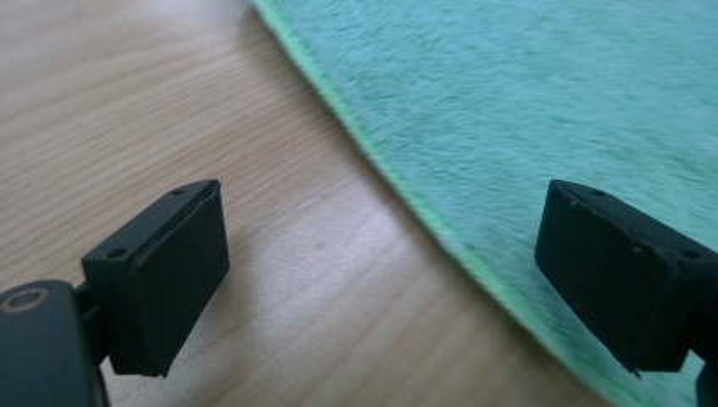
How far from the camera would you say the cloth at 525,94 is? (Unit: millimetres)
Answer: 135 millimetres
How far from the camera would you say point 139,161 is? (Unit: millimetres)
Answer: 115 millimetres
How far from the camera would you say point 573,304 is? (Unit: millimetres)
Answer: 83 millimetres
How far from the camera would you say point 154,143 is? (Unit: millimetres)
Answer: 119 millimetres
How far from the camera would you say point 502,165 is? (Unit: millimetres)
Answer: 114 millimetres
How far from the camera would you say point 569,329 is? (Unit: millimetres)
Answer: 98 millimetres
